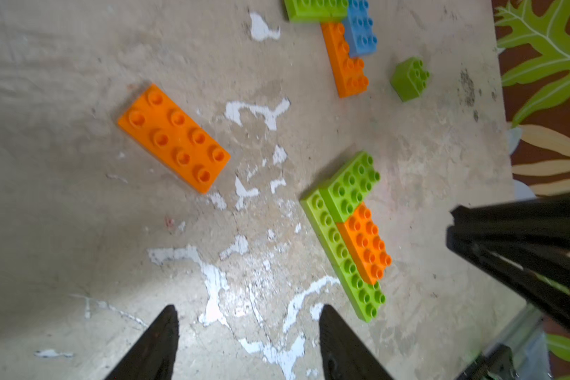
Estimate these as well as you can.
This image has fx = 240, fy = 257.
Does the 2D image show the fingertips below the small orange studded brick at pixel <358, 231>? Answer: yes
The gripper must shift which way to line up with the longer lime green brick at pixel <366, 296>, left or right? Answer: right
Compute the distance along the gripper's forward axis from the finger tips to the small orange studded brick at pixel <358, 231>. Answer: roughly 10.6 cm
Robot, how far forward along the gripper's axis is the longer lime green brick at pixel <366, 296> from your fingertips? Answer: roughly 8.9 cm
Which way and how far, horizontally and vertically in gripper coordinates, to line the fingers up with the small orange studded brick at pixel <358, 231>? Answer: right 9.4 cm, down 4.0 cm
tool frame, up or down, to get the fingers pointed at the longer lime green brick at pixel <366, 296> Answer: down
